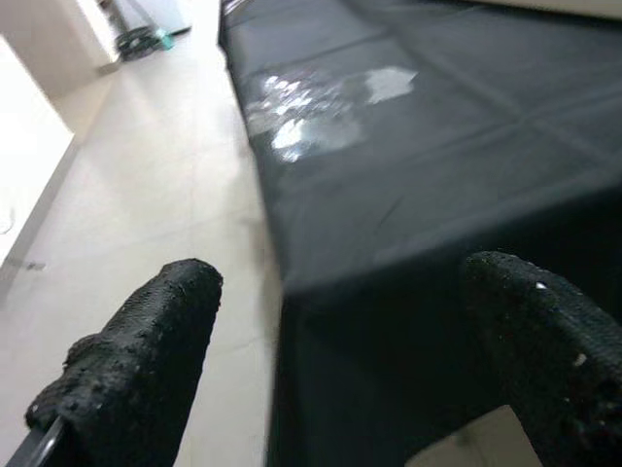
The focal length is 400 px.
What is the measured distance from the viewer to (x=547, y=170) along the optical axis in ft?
0.634

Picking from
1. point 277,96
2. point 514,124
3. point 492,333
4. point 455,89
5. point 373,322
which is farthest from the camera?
point 277,96

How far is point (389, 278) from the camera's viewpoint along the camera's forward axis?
0.557 ft

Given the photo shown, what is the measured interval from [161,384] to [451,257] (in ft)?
0.440

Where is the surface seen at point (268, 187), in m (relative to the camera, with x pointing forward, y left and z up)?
(0.240, 0.023, 0.028)

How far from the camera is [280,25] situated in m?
0.493

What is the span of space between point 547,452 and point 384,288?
104 millimetres

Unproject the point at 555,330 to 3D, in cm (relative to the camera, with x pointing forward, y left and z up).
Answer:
(6.6, -4.2, -1.6)

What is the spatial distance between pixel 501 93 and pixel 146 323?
10.45 inches

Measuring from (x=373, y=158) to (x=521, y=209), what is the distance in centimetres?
8.7

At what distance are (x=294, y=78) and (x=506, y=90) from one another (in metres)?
0.179

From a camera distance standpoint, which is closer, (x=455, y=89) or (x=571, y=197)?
(x=571, y=197)

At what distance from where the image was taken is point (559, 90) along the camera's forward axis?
244mm

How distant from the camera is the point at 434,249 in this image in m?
0.173

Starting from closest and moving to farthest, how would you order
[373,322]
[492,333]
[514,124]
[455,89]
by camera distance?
[492,333] → [373,322] → [514,124] → [455,89]

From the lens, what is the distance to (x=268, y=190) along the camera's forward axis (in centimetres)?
23.8

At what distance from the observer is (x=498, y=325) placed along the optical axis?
8.4cm

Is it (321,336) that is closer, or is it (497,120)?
(321,336)

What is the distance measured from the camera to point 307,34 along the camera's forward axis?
44.2cm

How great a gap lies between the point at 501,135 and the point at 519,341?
7.03 inches

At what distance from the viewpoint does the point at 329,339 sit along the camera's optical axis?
6.79 inches

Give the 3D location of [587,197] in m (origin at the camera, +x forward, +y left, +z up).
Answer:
(0.175, -0.124, 0.016)
